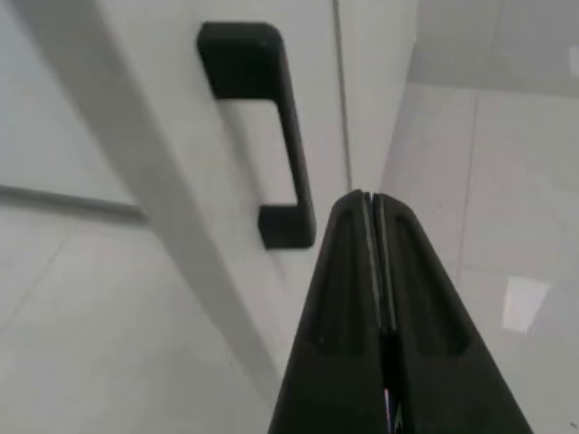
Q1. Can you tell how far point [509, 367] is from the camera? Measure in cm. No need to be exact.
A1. 74 centimetres

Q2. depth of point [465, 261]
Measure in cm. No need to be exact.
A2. 88 centimetres

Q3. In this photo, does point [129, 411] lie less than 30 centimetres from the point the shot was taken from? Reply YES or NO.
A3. NO

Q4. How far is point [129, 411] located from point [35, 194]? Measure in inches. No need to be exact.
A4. 17 inches

